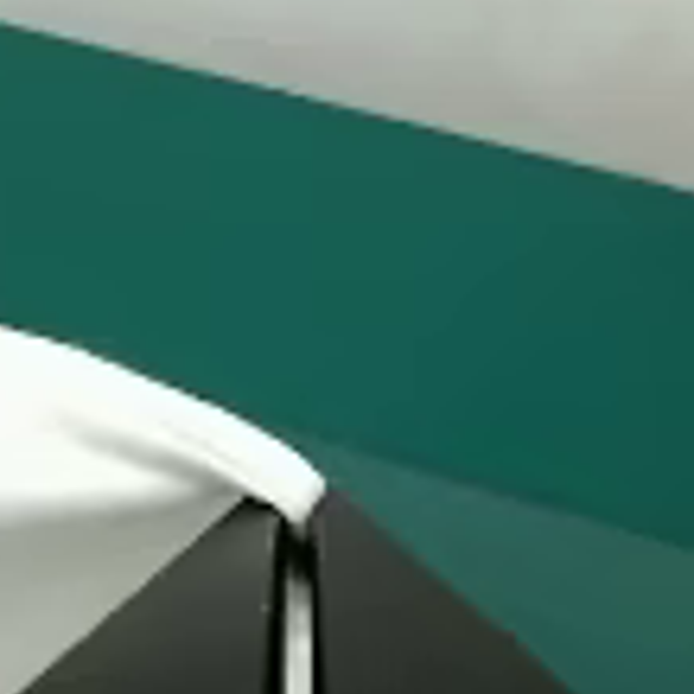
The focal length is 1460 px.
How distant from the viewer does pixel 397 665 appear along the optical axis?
0.122 metres

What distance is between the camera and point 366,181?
3.316 feet

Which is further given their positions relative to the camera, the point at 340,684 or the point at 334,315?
the point at 334,315

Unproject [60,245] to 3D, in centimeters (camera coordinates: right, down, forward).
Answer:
(-18.9, -6.7, 94.9)

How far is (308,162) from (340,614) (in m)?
0.895

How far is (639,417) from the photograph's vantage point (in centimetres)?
87.7

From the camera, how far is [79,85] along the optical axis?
1.066 meters

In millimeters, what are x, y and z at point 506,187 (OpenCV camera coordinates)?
(109, -110, 1014)

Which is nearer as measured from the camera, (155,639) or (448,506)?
(155,639)

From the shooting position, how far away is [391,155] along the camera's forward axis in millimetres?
1031

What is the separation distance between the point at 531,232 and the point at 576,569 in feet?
0.865

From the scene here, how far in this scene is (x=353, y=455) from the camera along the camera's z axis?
2.786 ft

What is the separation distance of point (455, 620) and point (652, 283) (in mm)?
847

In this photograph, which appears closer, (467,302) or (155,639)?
(155,639)

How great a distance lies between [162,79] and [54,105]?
83 mm

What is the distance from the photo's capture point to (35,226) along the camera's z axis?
0.961 m

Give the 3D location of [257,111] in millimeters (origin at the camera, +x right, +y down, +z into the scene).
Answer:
(-65, -172, 1055)

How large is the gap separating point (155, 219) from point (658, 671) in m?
0.432

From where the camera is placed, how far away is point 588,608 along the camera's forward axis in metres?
0.791

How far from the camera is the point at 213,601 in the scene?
0.433 ft

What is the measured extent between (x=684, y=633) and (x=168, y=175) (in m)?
0.457
